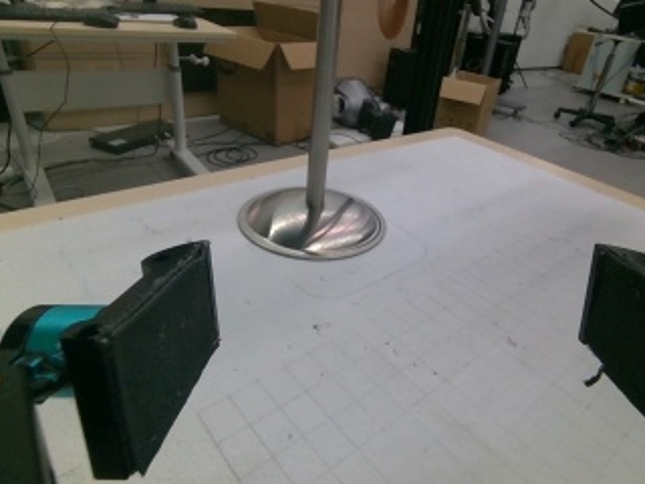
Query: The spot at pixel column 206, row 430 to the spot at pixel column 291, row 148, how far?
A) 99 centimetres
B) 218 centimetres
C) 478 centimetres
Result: B) 218 centimetres
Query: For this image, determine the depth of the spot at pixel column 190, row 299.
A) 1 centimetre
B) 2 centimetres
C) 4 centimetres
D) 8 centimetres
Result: D) 8 centimetres
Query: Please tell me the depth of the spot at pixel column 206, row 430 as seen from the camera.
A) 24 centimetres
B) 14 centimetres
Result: A) 24 centimetres
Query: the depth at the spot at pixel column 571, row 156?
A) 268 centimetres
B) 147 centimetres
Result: A) 268 centimetres
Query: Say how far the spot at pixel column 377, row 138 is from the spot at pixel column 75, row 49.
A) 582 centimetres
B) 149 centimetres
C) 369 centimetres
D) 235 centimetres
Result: B) 149 centimetres
